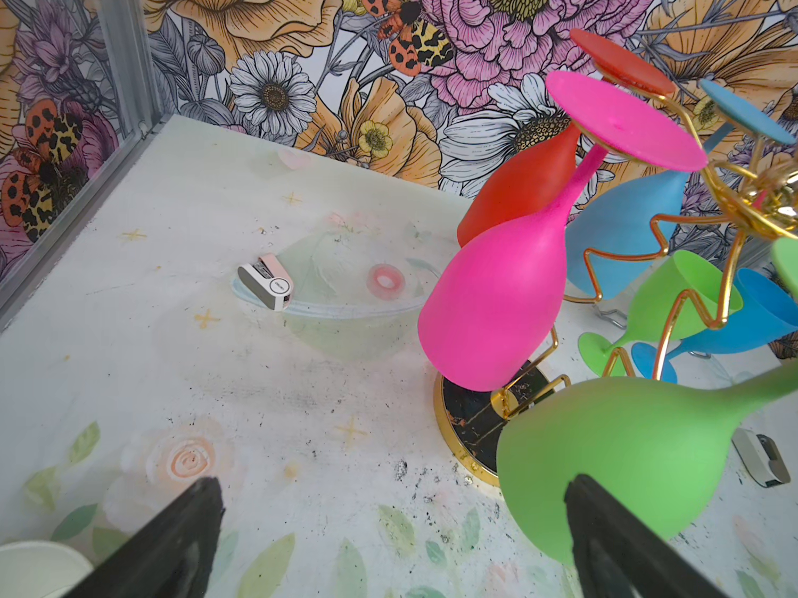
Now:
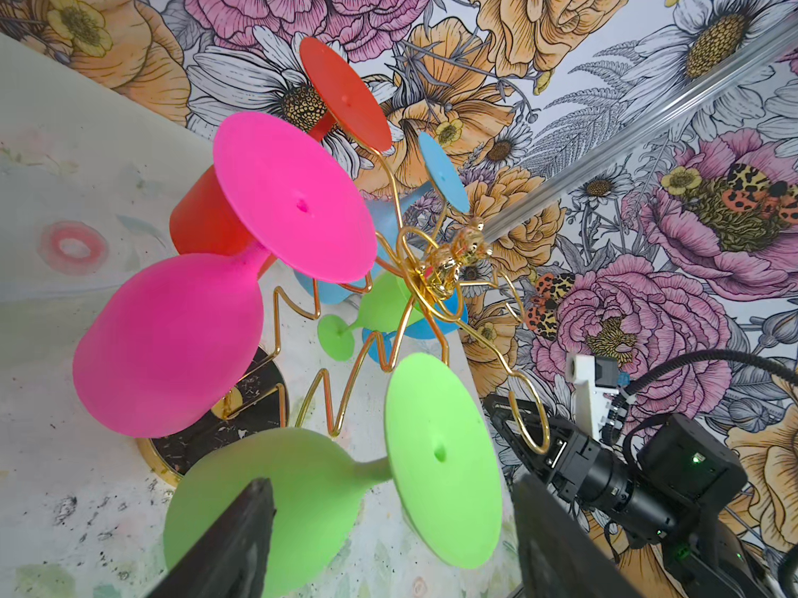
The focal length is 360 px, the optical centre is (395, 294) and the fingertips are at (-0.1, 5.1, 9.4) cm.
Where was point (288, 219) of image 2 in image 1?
[616, 131]
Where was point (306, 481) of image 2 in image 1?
[657, 417]
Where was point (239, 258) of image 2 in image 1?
[550, 206]
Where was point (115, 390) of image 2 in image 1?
[456, 339]
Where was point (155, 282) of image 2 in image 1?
[476, 252]
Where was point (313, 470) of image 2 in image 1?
[661, 406]
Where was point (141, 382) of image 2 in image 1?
[476, 328]
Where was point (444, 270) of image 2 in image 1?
[786, 191]
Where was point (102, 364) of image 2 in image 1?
[445, 319]
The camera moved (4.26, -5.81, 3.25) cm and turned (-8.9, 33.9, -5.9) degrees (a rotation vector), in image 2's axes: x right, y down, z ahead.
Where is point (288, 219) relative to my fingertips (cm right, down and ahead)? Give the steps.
In image 1: (616, 131)
Lens distortion: small
With the camera's turn undone = (616, 131) rotated by (8.9, -33.9, 5.9) degrees = (403, 103)
Disparity in y = 103 - 219 = -116 px
Pixels from centre = 103 - 294 = -191 px
Depth = (focal length * move down - pixels from centre * move ahead) / disparity = (360 * (-5.81) - (-191) * 3.25) / (-116) = (-2091.6 - (-620.75)) / (-116) = -1470.85 / (-116) = 12.7 cm
Right of the camera = (x - centre x) * depth / focal length = (288 - 395) * 12.7 / 360 = -3.8 cm
Down from the camera = (y - centre y) * depth / focal length = (219 - 294) * 12.7 / 360 = -2.6 cm
From the fingertips = (right, down, depth) - fingertips = (-3.8, -2.6, 12.7) - (-0.1, 5.1, 9.4) = (-3.7, -7.7, 3.3) cm
Between the fingers? no
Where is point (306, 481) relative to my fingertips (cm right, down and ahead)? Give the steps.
In image 1: (657, 417)
Lens distortion: small
With the camera's turn undone = (657, 417) rotated by (8.9, -33.9, 5.9) degrees = (397, 350)
Disparity in y = 350 - 481 = -131 px
Pixels from centre = 350 - 294 = 56 px
Depth = (focal length * move down - pixels from centre * move ahead) / disparity = (360 * (-5.81) - 56 * 3.25) / (-131) = (-2091.6 - 182) / (-131) = -2273.6 / (-131) = 17.4 cm
Right of the camera: about -4.3 cm
Down from the camera: about 8.4 cm
From the fingertips = (right, down, depth) - fingertips = (-4.3, 8.4, 17.4) - (-0.1, 5.1, 9.4) = (-4.2, 3.3, 8.0) cm
Between the fingers? no
